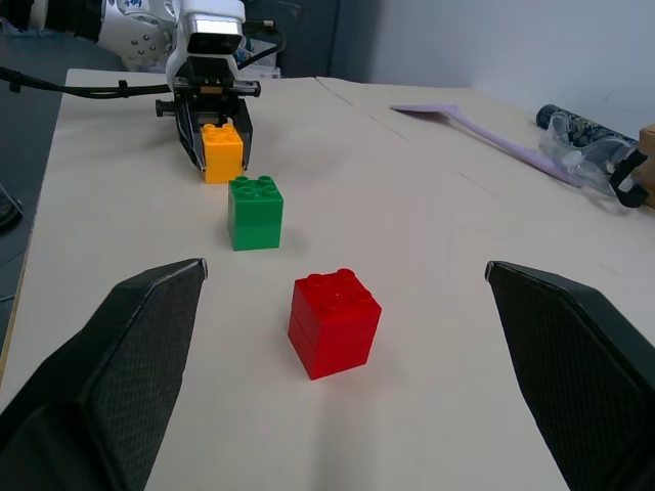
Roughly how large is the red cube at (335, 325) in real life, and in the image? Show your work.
True span: about 4.8 cm
Edge pixels: (320, 274), (349, 368)
Span in the image = sqrt((349 - 320)^2 + (368 - 274)^2) = 98 px
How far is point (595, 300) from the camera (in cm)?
7.1
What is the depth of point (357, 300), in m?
0.186
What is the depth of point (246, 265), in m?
0.257
